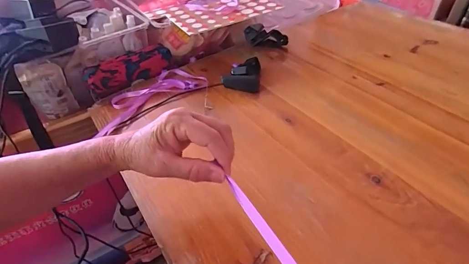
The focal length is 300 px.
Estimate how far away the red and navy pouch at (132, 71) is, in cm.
61.8
